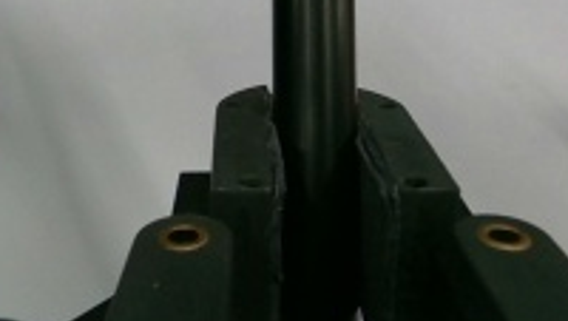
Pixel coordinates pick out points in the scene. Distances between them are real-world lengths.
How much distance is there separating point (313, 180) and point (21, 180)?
0.511 ft

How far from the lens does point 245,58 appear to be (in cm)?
26.0

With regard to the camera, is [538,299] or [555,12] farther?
[555,12]

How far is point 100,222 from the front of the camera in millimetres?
201

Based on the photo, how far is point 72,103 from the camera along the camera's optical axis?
9.07 inches

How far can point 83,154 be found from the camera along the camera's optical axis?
217 mm

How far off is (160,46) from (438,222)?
204 millimetres

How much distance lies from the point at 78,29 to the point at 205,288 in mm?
221

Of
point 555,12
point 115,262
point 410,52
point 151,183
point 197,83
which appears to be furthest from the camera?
point 555,12

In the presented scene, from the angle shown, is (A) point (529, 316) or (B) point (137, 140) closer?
(A) point (529, 316)

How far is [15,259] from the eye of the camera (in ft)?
0.619

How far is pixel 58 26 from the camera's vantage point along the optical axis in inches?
10.02

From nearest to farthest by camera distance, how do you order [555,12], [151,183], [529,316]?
[529,316] < [151,183] < [555,12]

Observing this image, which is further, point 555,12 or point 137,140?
point 555,12

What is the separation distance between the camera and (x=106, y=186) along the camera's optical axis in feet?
0.691

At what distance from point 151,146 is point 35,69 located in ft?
0.198

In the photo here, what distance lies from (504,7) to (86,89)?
21.0cm

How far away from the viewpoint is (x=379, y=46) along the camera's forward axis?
279 mm

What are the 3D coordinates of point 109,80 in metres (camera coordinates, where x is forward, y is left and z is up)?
(0.240, 0.070, 0.032)

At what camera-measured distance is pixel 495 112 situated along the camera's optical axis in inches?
10.40

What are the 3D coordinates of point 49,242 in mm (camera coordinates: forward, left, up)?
(194, 74, -26)

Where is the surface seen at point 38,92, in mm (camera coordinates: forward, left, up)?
(231, 95, 26)

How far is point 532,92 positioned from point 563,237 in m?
0.075
